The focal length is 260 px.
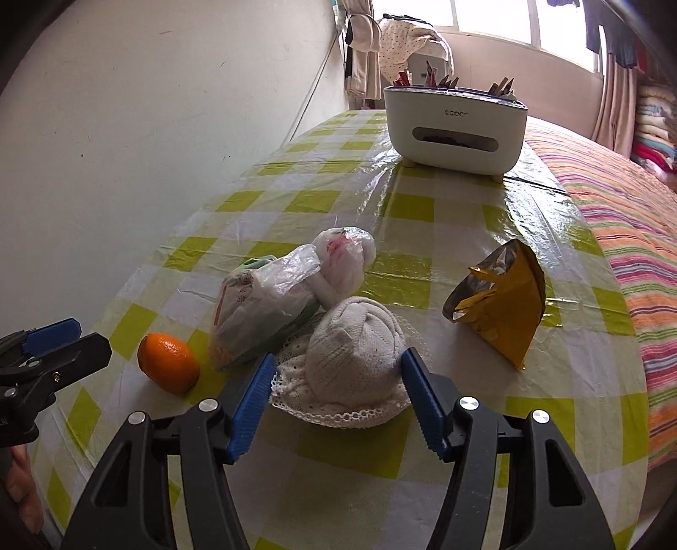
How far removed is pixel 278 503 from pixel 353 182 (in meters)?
0.339

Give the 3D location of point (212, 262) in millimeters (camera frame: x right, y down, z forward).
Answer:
(-128, -25, 242)

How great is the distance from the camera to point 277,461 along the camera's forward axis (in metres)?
0.116

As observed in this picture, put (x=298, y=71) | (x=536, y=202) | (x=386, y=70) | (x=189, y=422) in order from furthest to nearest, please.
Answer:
(x=386, y=70) > (x=298, y=71) > (x=536, y=202) > (x=189, y=422)

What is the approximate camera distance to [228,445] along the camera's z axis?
0.061m

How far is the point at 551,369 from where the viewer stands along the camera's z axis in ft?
0.405

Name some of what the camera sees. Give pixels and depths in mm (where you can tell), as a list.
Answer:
- knotted white plastic bag (344,258): 144 mm
- opened yellow snack packet (502,304): 123 mm
- white desktop bin (455,127): 252 mm
- crumpled clear plastic bag (258,304)
- striped bedspread (626,237)

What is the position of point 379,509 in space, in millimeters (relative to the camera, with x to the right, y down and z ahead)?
(20, 109, 93)

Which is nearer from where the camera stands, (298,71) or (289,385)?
(289,385)

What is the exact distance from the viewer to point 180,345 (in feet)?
0.503

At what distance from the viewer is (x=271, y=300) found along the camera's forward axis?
5.32 inches

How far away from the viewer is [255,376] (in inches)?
3.73

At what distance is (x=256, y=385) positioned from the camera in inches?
3.61

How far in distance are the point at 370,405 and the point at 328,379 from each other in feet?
0.077

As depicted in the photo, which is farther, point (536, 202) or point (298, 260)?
point (536, 202)

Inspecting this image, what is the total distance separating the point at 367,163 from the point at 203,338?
328mm

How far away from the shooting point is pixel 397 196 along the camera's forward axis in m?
0.285

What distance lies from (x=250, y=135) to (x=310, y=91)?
17.72 inches
